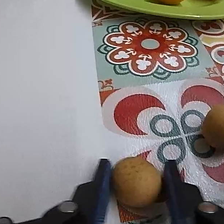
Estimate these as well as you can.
### Would the small brown fruit seen at (136, 186) make it through a 40 millimetres-wide passage?
Options: Yes | No
Yes

### How far back from the lens is the small brown fruit seen at (136, 186)?
Options: 102 millimetres | 56 millimetres
102 millimetres

